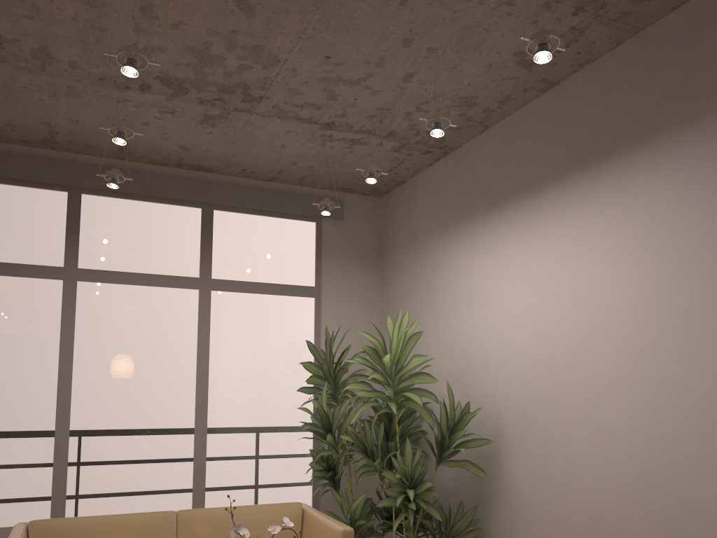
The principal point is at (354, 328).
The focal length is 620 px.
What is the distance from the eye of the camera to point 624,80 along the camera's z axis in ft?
10.6

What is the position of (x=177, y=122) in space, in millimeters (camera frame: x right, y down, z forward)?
(-1212, -1421, 4248)

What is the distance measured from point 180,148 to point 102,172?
26.8 inches

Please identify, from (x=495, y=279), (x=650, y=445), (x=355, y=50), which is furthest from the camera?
(x=495, y=279)

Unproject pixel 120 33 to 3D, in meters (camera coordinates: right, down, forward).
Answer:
(-1.20, -1.53, 3.19)

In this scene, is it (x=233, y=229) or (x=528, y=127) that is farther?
(x=233, y=229)

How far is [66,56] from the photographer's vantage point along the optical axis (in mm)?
3417

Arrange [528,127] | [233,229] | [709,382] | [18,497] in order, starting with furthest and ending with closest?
[233,229] > [18,497] > [528,127] > [709,382]

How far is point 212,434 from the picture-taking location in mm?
5052

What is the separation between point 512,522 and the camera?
390 centimetres

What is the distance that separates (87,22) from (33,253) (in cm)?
211

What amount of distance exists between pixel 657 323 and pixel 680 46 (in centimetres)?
132

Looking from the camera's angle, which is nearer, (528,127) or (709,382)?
(709,382)

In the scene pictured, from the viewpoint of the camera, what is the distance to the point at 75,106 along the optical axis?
403 cm

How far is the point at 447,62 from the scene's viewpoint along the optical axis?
3452mm

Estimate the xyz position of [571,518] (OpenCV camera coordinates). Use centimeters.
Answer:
(121, 105, 343)

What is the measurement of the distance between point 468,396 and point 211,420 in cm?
210

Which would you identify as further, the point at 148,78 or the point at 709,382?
the point at 148,78

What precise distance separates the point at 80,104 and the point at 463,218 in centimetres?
271

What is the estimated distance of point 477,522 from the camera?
161 inches

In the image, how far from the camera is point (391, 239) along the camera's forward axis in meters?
5.65

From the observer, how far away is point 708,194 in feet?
9.05

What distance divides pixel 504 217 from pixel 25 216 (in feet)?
11.5
